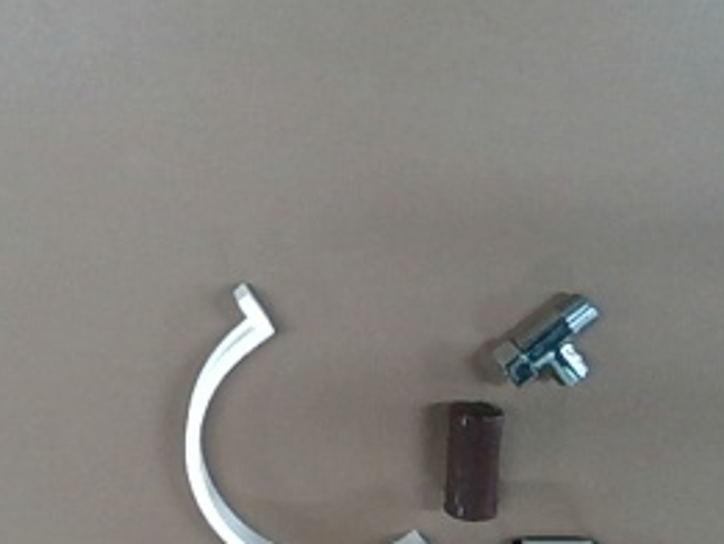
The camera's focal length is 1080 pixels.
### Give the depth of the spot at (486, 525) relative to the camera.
Approximately 62.5 cm.

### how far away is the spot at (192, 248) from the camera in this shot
Approximately 57.6 cm.

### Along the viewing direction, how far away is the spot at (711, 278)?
Approximately 61.4 cm.

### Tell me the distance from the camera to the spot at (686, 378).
Approximately 62.3 cm.

